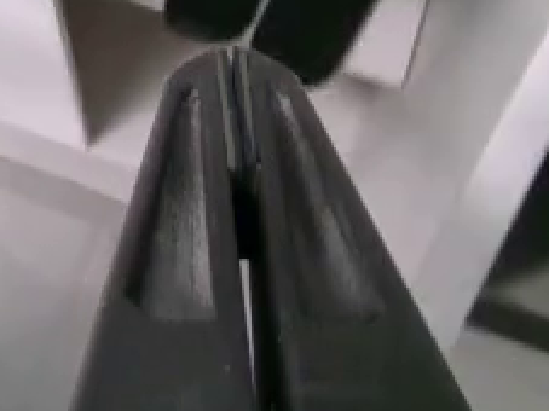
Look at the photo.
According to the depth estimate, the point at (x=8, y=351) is 95 cm from the camera.
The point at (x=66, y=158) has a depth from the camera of 98 cm.
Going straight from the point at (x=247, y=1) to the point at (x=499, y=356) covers 60 cm.
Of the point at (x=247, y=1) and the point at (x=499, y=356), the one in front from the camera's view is the point at (x=247, y=1).
